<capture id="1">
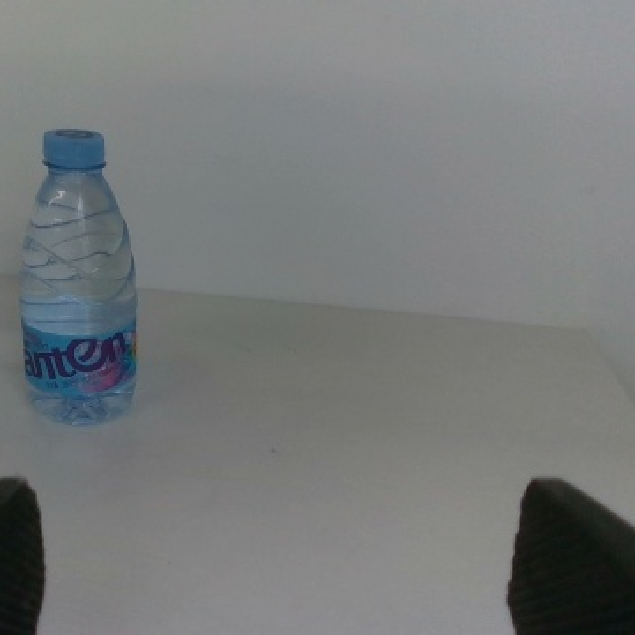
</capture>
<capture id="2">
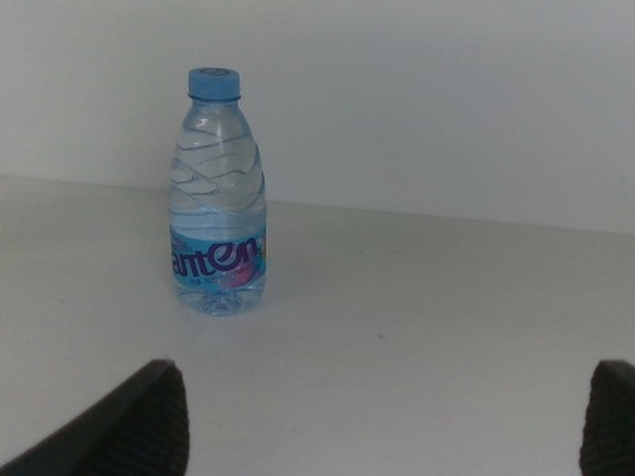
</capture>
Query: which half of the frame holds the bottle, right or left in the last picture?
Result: Left
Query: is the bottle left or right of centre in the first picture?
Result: Left
